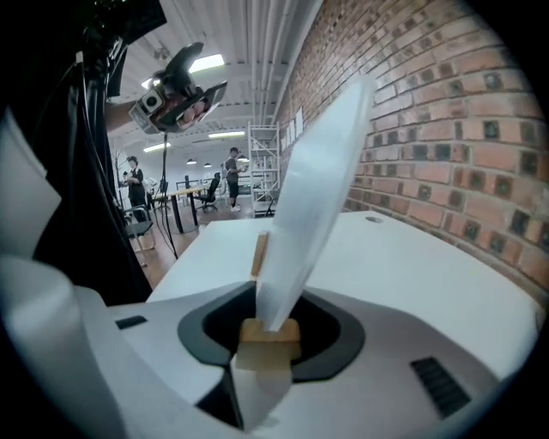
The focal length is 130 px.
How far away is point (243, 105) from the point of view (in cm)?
283.6

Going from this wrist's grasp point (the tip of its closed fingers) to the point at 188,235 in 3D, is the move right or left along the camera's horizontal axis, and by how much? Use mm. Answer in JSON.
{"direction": "left", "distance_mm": 1468}

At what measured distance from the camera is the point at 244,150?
4.047 meters

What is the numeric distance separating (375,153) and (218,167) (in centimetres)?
464.6

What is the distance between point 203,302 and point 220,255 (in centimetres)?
15.4

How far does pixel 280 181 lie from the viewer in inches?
100.48

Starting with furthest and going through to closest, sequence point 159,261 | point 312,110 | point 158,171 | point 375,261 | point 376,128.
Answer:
1. point 158,171
2. point 159,261
3. point 312,110
4. point 376,128
5. point 375,261

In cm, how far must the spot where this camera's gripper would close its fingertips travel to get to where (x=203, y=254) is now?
16.3

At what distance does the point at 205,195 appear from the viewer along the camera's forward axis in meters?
3.369

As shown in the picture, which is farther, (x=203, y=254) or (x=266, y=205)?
(x=266, y=205)

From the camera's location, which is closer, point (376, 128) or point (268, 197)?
point (376, 128)

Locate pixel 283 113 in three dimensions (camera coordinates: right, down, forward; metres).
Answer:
(0.166, -1.820, 1.910)

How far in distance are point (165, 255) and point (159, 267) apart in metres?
0.295

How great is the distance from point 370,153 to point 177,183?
5.557 m

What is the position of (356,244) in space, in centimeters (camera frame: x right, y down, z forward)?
(16.5, 5.4, 23.2)

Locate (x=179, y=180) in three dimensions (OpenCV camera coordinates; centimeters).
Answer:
(-353.3, -139.7, 415.0)

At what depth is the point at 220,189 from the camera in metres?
4.030

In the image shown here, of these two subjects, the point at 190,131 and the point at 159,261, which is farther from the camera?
the point at 190,131

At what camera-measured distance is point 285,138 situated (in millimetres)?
1945

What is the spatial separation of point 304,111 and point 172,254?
2372mm

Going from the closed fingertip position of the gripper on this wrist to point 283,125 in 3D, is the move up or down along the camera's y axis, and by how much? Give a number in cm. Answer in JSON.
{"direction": "up", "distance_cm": 167.1}

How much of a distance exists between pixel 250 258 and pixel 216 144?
484.3cm

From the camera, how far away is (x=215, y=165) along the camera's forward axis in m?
4.114

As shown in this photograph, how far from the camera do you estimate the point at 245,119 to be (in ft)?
10.649

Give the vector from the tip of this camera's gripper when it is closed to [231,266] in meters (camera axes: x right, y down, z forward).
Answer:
(-0.059, 0.021, 0.080)

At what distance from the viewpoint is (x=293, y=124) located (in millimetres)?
1431

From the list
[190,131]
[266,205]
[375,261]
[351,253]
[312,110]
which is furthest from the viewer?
[190,131]
